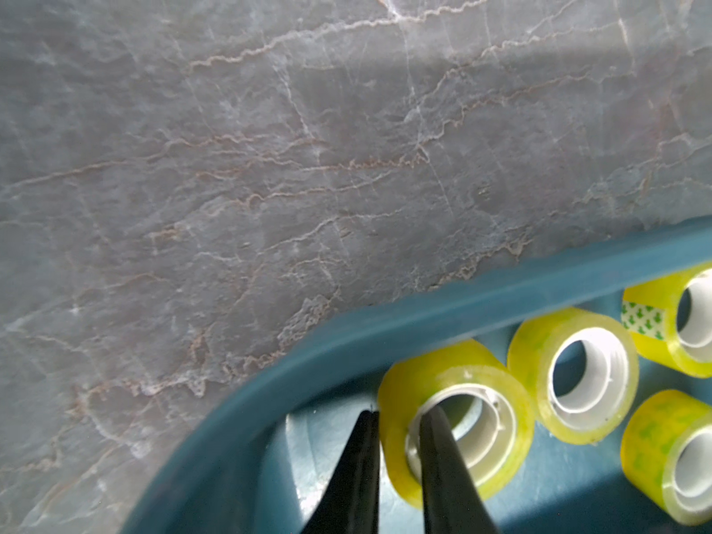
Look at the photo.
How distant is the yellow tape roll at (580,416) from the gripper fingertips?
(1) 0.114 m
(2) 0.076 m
2
